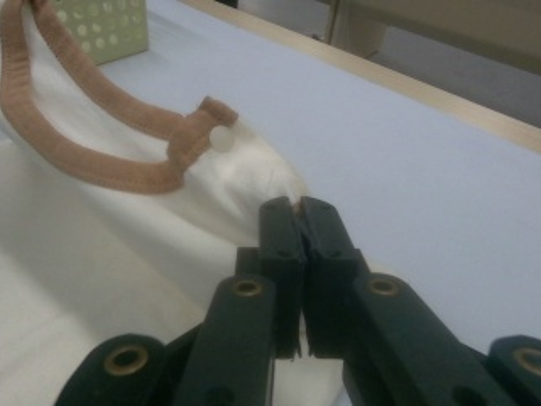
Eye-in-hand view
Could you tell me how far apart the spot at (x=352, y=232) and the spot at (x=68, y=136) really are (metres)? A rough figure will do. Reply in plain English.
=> I get 0.17 metres.
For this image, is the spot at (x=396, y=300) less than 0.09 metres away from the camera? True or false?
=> True
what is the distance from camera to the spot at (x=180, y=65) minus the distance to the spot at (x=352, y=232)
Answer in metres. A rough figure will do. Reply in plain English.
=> Depth difference is 0.15 metres.
